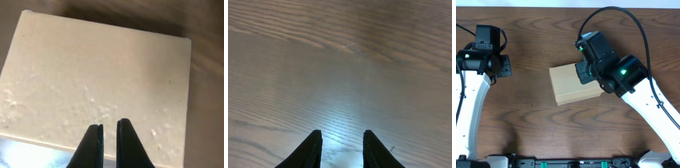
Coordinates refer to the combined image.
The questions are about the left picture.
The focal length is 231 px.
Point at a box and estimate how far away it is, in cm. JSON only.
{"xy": [91, 83], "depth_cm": 25.0}
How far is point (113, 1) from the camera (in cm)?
36.8
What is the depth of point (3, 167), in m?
0.340
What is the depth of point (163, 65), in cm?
25.4
